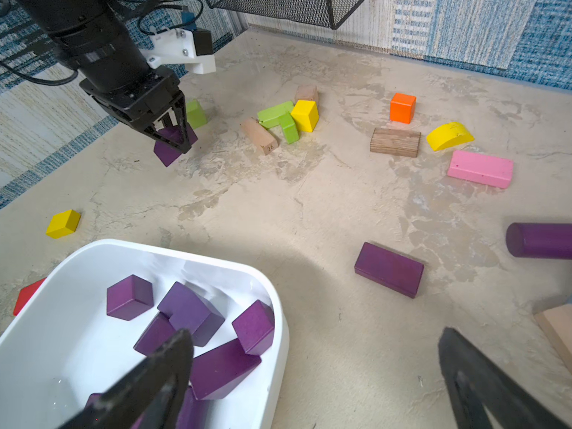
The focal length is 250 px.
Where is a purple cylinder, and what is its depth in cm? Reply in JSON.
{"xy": [556, 239], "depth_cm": 21.2}
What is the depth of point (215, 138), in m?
0.42
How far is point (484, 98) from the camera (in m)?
0.35
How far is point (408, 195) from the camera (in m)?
0.29
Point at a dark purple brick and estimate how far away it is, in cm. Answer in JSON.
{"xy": [169, 149], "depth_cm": 33.4}
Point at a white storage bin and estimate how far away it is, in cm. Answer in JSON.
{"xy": [193, 268], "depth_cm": 23.7}
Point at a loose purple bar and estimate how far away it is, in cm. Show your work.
Pixel: (388, 269)
Edge pixels: (383, 285), (397, 251)
Apparent size = √((397 − 383)² + (285 − 251)²) = 37 px
Real size ≈ 3.4 cm
Distance = focal length × real size ÷ apparent size = 250 × 3.4 ÷ 37 = 23.0 cm
